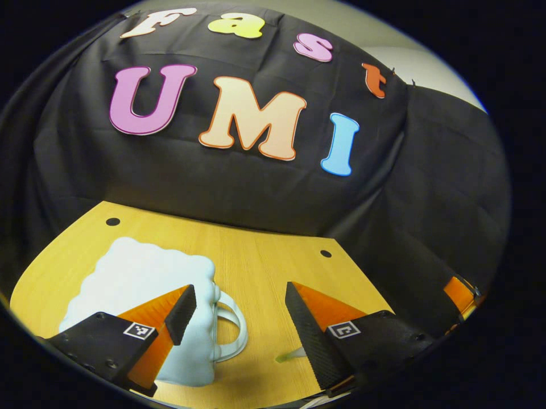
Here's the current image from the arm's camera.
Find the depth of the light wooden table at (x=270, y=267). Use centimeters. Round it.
49
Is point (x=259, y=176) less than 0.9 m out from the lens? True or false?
true
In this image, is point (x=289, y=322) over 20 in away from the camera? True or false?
false
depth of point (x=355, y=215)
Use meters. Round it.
0.73
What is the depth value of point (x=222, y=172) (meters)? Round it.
0.53
